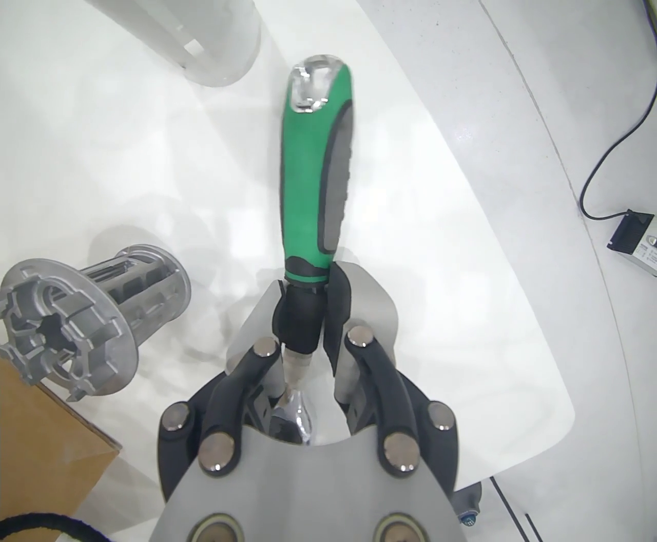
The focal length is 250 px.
The depth of the green-handled screwdriver at <313, 180> is 9 centimetres.
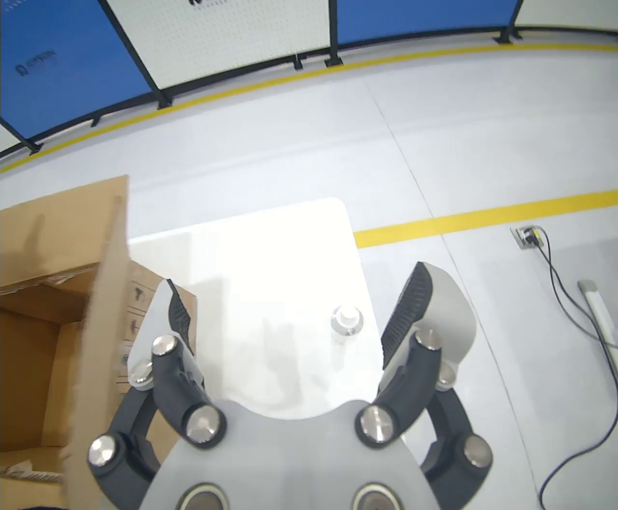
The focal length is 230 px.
The depth of point <457, 321> is 8 centimetres.
